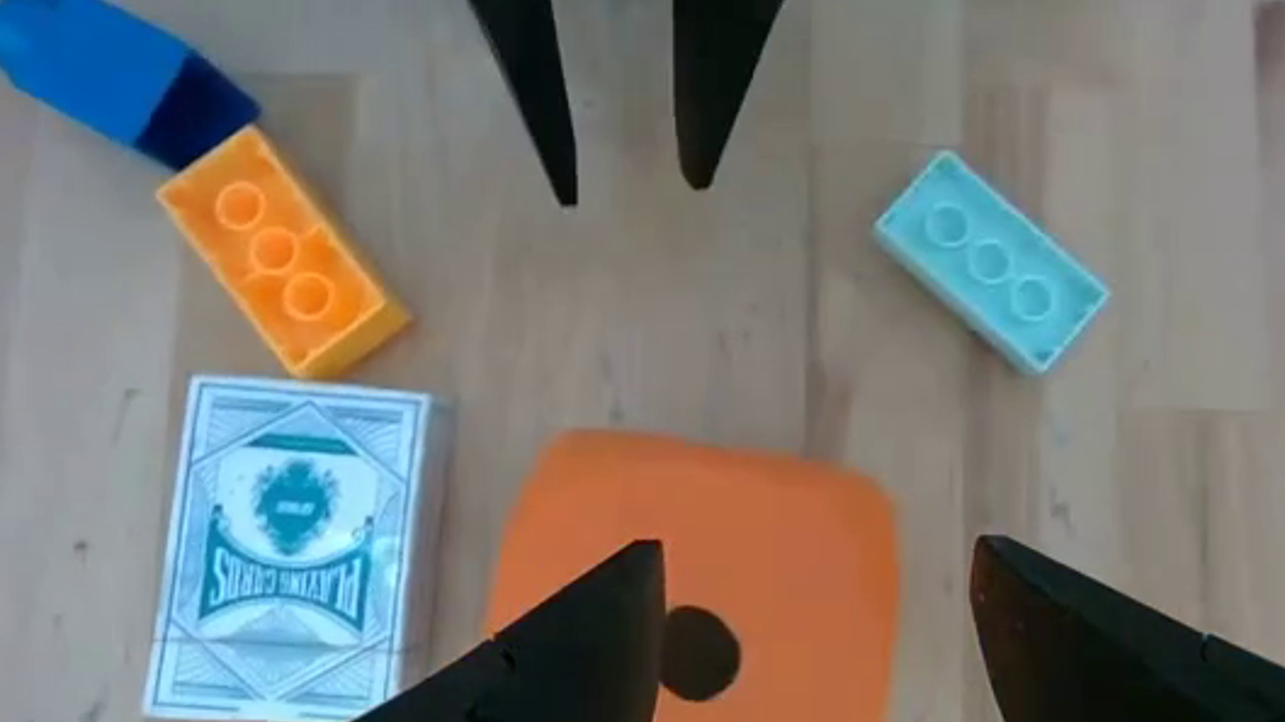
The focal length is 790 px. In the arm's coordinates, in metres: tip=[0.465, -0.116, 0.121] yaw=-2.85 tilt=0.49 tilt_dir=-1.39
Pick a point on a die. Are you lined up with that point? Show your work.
Die: pixel (698, 625)
Where the gripper would land: (781, 556)
Gap right in the image ≈ -0.015 m
Gap up in the image ≈ -0.013 m
Image right, in the arm's axes = (cos(yaw), sin(yaw)) = (cos(-2.85), sin(-2.85)) = (-0.958, -0.287)
Image up, in the arm's axes = (-sin(yaw), cos(yaw)) = (0.287, -0.958)
Move = gap right · image right + gap up · image up = -0.015 · (-0.958, -0.287) + (-0.013) · (0.287, -0.958) = (0.011, 0.017) m
Target = tip + move = (0.465, -0.116) + (0.011, 0.017) = (0.476, -0.099) m
Length of the move = √(0.011² + 0.017²) = 0.02025 m
Lined up (within 0.02 m)? 0.02025 ≥ 0.02, so no
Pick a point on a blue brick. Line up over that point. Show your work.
Blue brick: pixel (115, 79)
Where the gripper would land: (781, 556)
Gap right in the image ≈ -0.169 m
Gap up in the image ≈ 0.123 m
Image right, in the arm's axes = (cos(yaw), sin(yaw)) = (cos(-2.85), sin(-2.85)) = (-0.958, -0.287)
Image up, in the arm's axes = (-sin(yaw), cos(yaw)) = (0.287, -0.958)
Move = gap right · image right + gap up · image up = -0.169 · (-0.958, -0.287) + 0.123 · (0.287, -0.958) = (0.197, -0.069) m
Target = tip + move = (0.465, -0.116) + (0.197, -0.069) = (0.662, -0.185) m
Length of the move = √(0.197² + (-0.069)²) = 0.209 m
Already lined up (within 0.02 m)? 0.209 ≥ 0.02, so no
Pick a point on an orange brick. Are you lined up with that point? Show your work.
Orange brick: pixel (285, 249)
Where the gripper would land: (781, 556)
Gap right in the image ≈ -0.130 m
Gap up in the image ≈ 0.083 m
Image right, in the arm's axes = (cos(yaw), sin(yaw)) = (cos(-2.85), sin(-2.85)) = (-0.958, -0.287)
Image up, in the arm's axes = (-sin(yaw), cos(yaw)) = (0.287, -0.958)
Move = gap right · image right + gap up · image up = -0.130 · (-0.958, -0.287) + 0.083 · (0.287, -0.958) = (0.148, -0.042) m
Target = tip + move = (0.465, -0.116) + (0.148, -0.042) = (0.613, -0.158) m
Length of the move = √(0.148² + (-0.042)²) = 0.154 m
Lined up (within 0.02 m)? 0.154 ≥ 0.02, so no
